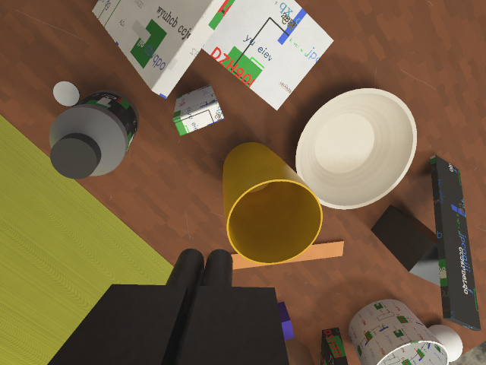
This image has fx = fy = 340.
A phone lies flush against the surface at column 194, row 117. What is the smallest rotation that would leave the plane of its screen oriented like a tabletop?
1°.
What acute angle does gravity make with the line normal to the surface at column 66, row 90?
0°.
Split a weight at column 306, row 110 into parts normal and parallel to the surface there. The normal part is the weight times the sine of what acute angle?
90°.
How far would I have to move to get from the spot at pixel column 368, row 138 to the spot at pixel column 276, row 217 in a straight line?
0.15 m.
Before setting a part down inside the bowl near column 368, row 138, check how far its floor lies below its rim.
0.03 m.
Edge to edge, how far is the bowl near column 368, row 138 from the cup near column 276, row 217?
0.01 m.
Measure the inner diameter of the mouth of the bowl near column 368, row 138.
0.13 m.
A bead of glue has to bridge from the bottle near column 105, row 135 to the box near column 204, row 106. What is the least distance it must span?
0.04 m.
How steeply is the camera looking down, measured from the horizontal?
64°.
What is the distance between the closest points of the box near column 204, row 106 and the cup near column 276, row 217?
0.05 m.
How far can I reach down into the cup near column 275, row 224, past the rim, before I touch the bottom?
0.12 m.
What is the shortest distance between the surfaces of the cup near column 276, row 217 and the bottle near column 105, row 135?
0.09 m.
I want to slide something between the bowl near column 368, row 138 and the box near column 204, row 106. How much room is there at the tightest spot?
0.09 m.
